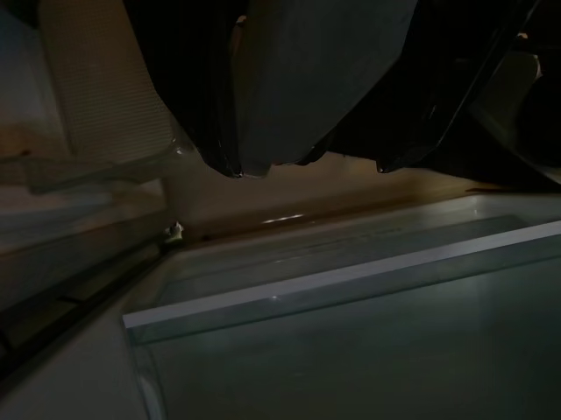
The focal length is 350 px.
The image puts the surface at (540, 227) at a depth of 285 mm.
The surface at (381, 39) and the surface at (24, 360) differ in depth, and the closer of them is the surface at (381, 39).
Relative to the camera, the surface at (326, 290) sits at a depth of 274 mm.
Between the surface at (132, 344) and the surface at (326, 290), the distance is 155 mm.
Seen from the camera, the surface at (351, 72) lies at a depth of 76 mm.
Relative to the camera, the surface at (132, 344) sits at a depth of 264 mm.
The range from the camera to the surface at (366, 69) is 75 mm.
